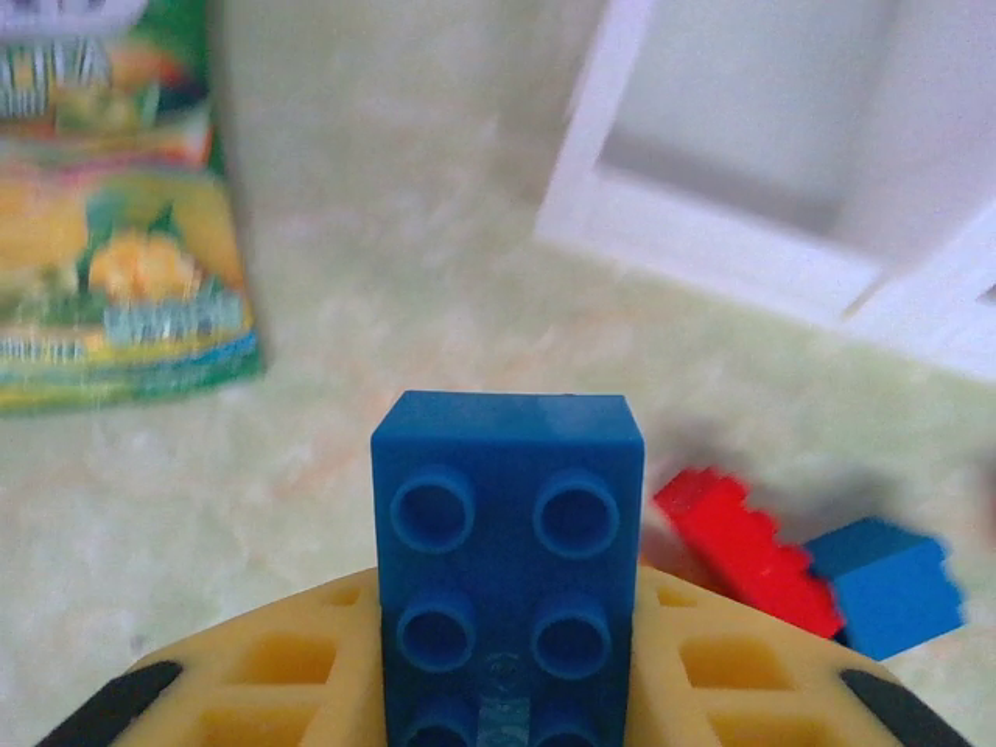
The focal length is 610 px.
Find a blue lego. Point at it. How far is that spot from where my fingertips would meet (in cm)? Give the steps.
Where the fingertips would meet: at (504, 564), depth ≈ 9.5 cm
Blue lego: at (506, 494), depth ≈ 7.2 cm
Forward = object depth - fingertip depth = 7.2 - 9.5 = -2.3 cm
Right of the fingertips ≈ 0.0 cm
Down from the fingertips ≈ -1.6 cm
Distance = sqrt(forward^2 + right^2 + down^2) = sqrt((-2.3)^2 + 0.0^2 + (-1.6)^2) = 2.8 cm
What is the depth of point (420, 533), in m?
0.072
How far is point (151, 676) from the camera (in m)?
0.061
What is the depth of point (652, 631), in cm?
7.0
